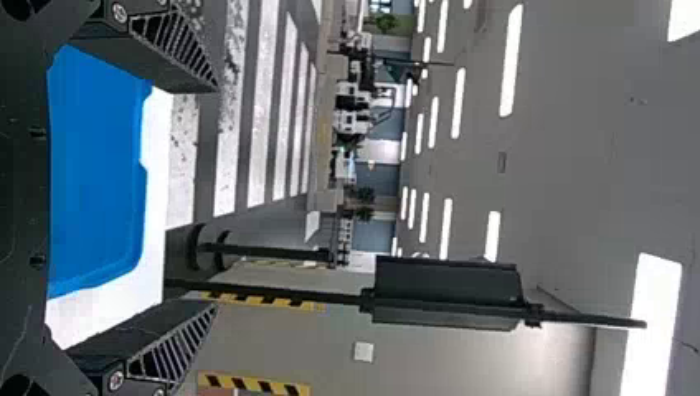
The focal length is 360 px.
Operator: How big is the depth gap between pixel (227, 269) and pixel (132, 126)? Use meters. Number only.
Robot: 2.51
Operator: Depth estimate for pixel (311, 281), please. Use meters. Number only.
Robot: 2.78
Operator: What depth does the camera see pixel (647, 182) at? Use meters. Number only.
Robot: 2.06
